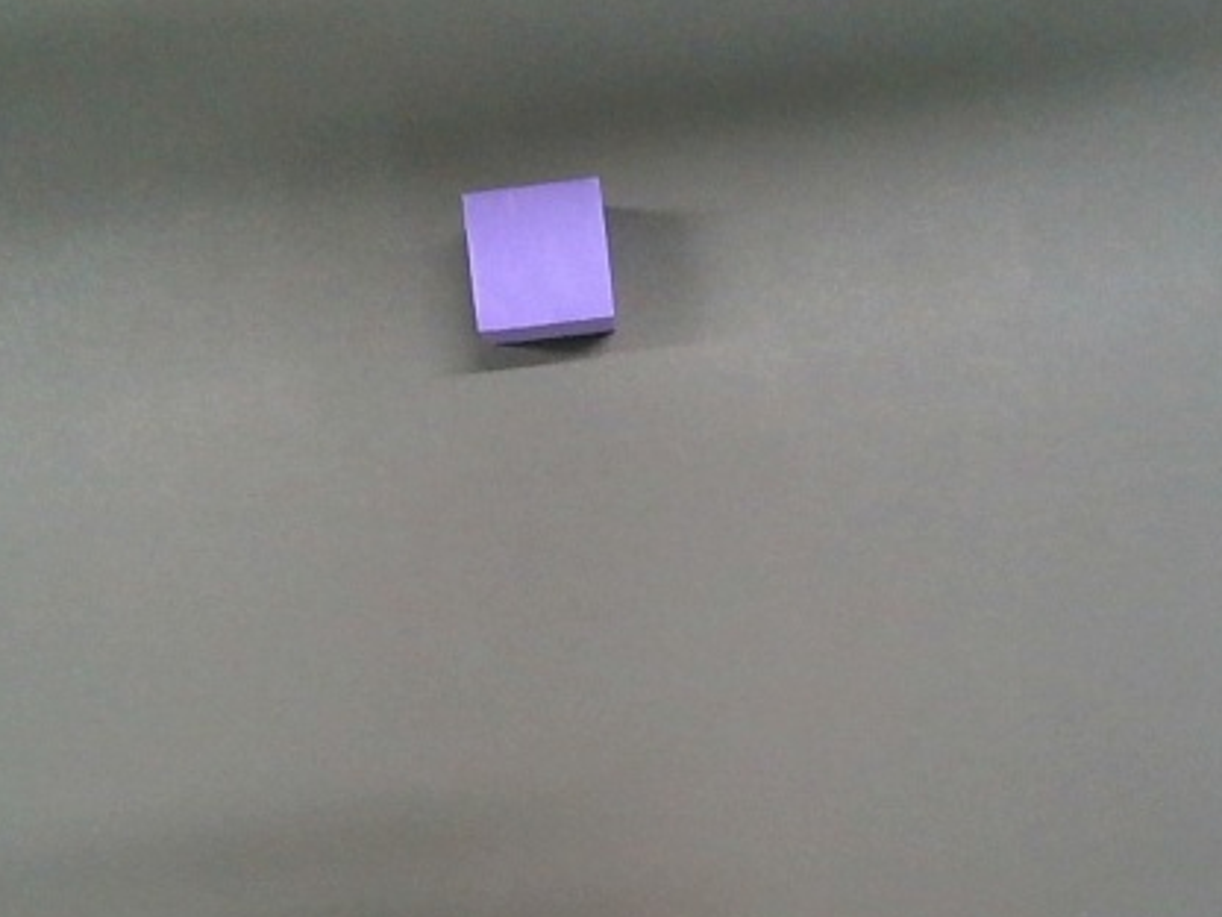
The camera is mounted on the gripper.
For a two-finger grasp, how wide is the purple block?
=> approx. 60 millimeters
